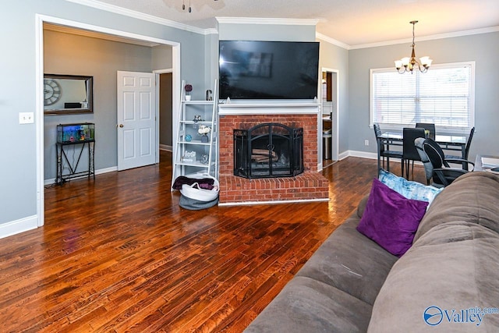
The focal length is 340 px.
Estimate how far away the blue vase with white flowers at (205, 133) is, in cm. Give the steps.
Edge pixels: (204, 125), (204, 143)
Physical size ≈ 28.0 cm
Size in the image = 143 − 125 = 18 px
Distance = focal length × physical size ÷ size in the image = 340 × 28.0 ÷ 18 = 528.9 cm
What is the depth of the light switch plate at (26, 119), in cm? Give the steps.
Edge pixels: (18, 118), (33, 118)
Physical size ≈ 15.8 cm
Size in the image = 33 − 18 = 15 px
Distance = focal length × physical size ÷ size in the image = 340 × 15.8 ÷ 15 = 358.1 cm
